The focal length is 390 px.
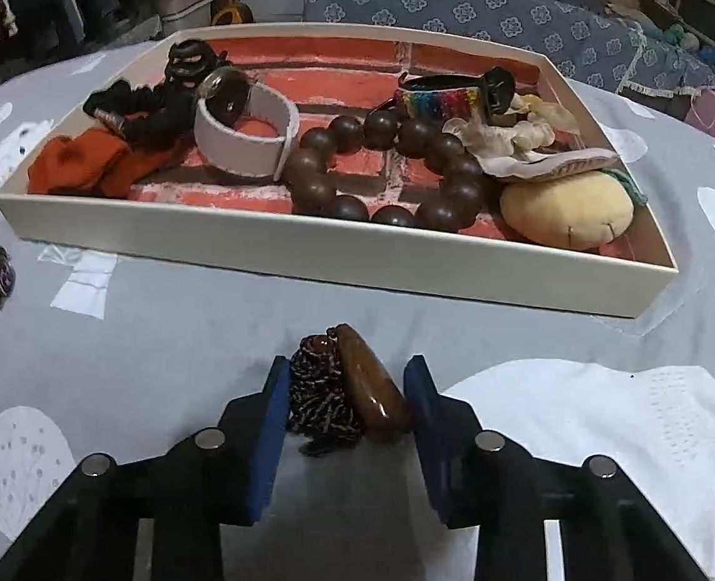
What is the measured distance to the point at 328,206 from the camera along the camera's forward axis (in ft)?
0.506

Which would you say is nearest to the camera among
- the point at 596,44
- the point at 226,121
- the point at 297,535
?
the point at 297,535

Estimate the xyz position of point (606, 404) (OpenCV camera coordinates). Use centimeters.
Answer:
(9.4, 4.4, 12.0)

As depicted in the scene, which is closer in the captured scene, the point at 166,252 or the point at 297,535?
the point at 297,535

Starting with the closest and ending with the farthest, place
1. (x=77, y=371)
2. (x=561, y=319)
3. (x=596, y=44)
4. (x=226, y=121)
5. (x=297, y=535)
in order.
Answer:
(x=297, y=535), (x=77, y=371), (x=561, y=319), (x=226, y=121), (x=596, y=44)

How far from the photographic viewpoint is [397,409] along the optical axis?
0.109 metres

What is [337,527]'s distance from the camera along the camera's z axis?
98 millimetres

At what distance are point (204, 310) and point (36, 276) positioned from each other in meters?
0.103

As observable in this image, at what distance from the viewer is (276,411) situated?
0.317ft

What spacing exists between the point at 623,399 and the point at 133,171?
24.2 centimetres

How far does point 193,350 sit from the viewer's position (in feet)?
0.427

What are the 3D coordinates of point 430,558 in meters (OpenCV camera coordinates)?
(0.022, 0.078, 0.092)

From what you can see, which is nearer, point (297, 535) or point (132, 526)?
point (132, 526)

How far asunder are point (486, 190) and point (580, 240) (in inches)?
2.58

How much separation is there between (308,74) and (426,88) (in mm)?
114

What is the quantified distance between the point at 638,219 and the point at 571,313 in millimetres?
58

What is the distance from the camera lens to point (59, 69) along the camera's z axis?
0.318 m

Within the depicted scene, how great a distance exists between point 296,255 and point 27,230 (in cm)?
15.8

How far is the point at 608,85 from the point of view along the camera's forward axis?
1137mm

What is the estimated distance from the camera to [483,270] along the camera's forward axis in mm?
131

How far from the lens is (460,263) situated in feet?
0.425

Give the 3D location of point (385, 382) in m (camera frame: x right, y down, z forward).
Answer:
(0.008, 0.028, 0.114)

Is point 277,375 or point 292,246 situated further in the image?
point 292,246
